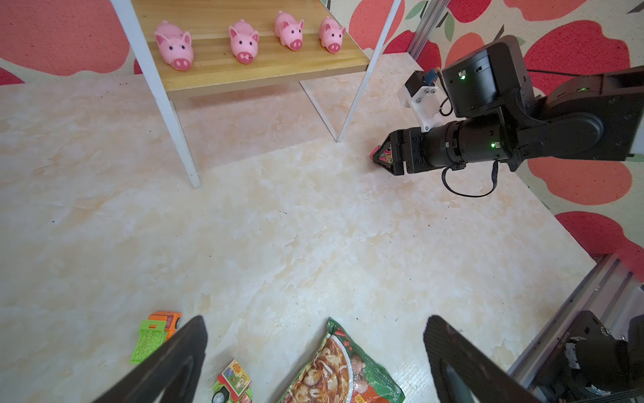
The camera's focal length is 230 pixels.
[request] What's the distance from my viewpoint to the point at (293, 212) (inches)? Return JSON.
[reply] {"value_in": 15.0}
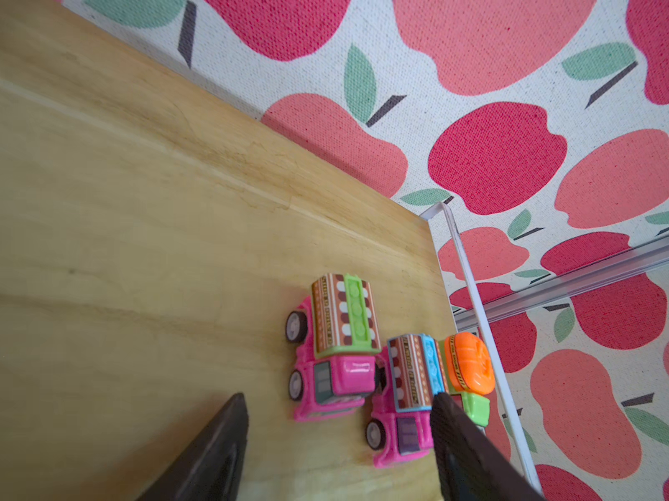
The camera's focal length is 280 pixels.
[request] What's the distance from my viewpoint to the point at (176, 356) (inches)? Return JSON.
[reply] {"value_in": 3.9}
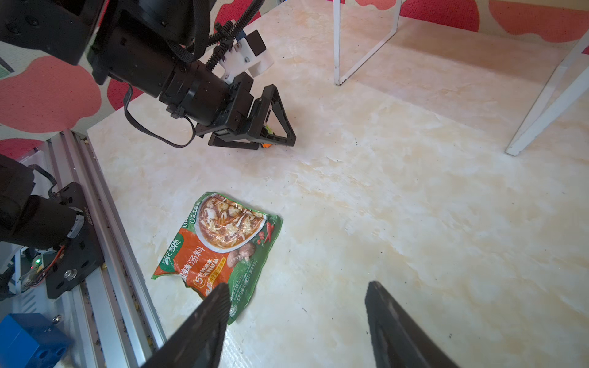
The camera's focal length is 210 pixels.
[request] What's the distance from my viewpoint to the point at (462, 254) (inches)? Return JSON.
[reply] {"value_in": 8.9}
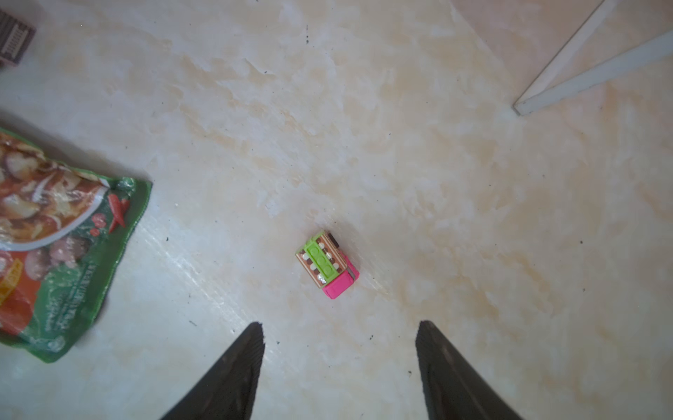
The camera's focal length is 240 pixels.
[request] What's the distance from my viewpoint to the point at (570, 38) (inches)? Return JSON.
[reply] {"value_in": 8.8}
